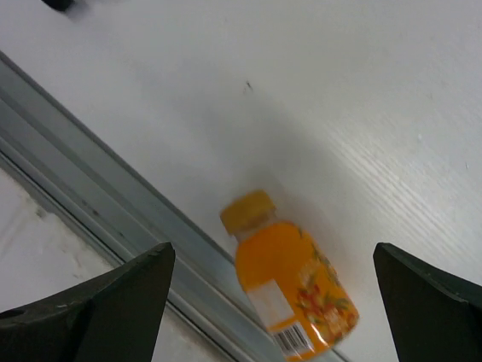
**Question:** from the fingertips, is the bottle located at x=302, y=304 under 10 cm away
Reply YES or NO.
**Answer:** YES.

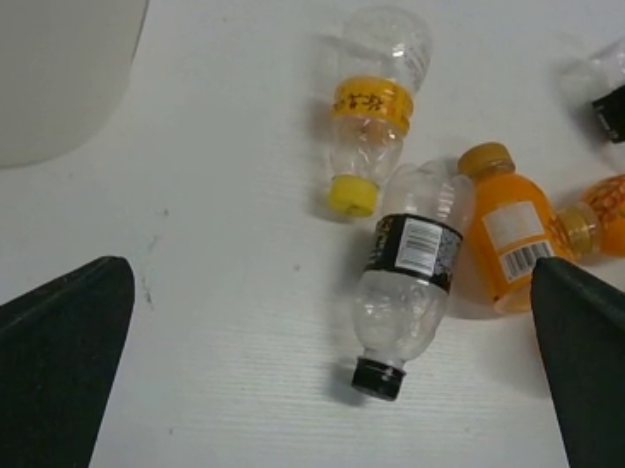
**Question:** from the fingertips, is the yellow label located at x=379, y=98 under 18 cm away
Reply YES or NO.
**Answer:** NO.

